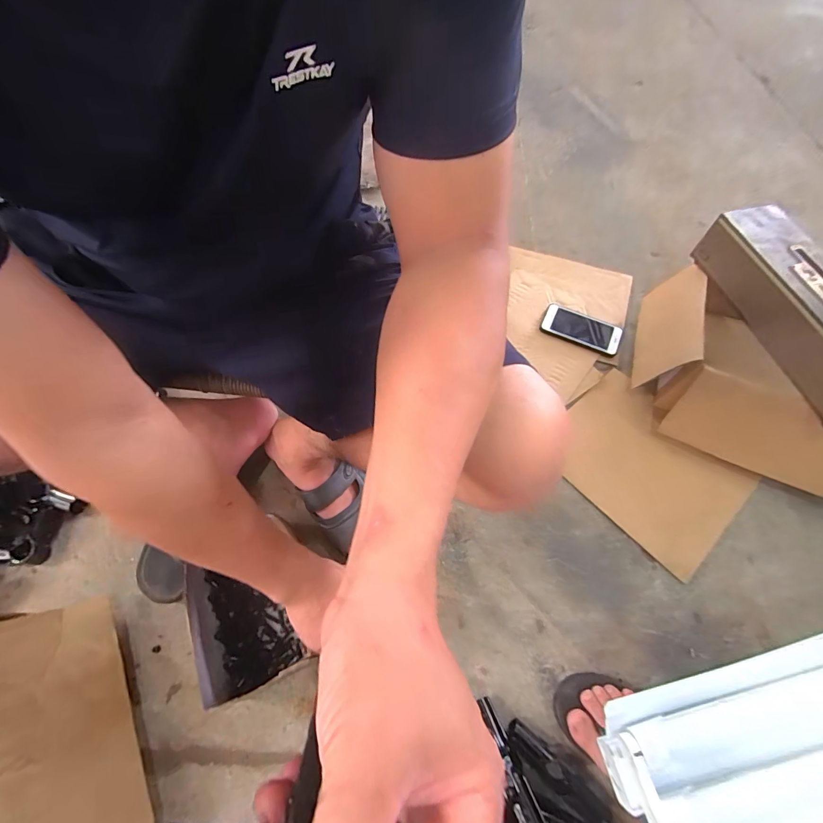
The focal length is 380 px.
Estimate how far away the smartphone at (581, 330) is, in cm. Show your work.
Edge pixels: (542, 316), (619, 344)
Physical span across the view ≈ 16.9 cm
Span in the image = √((619 - 542)² + (344 - 316)²) = 82 px
Depth = focal length · physical span / span in the image = 380 · 16.9 / 82 = 78.3 cm
